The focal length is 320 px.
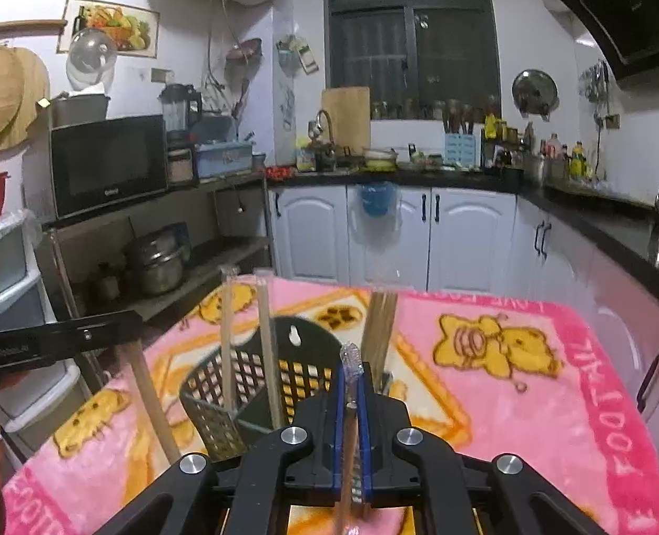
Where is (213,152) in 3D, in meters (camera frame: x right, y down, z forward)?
(-0.522, -0.518, 1.318)

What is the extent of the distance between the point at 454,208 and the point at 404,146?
68.5cm

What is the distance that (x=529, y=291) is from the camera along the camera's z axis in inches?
42.58

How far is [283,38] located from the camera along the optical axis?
5.683 ft

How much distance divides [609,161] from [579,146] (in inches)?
9.69

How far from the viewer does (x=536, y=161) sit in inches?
48.41

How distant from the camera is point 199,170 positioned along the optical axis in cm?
126.3

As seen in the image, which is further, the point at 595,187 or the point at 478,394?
the point at 595,187

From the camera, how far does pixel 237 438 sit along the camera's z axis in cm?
24.6

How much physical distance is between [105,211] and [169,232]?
13.20 inches

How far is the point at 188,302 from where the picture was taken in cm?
134.3

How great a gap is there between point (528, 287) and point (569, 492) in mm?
1064

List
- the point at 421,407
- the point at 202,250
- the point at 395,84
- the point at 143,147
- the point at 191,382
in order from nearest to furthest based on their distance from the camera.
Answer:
the point at 191,382, the point at 421,407, the point at 143,147, the point at 202,250, the point at 395,84

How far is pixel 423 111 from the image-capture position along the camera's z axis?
1843 millimetres

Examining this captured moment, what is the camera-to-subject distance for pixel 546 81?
137.6cm

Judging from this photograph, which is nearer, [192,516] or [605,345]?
[192,516]

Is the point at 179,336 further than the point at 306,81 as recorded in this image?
No

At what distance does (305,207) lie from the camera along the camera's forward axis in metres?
1.66

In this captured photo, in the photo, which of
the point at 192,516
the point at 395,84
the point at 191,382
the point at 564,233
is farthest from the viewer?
the point at 395,84

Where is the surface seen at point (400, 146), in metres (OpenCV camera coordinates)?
(0.433, -0.766, 1.895)

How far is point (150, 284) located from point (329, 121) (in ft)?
4.54

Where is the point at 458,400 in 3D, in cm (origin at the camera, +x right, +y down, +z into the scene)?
(16.4, 16.7, 36.2)

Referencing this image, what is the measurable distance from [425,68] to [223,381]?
219.7cm
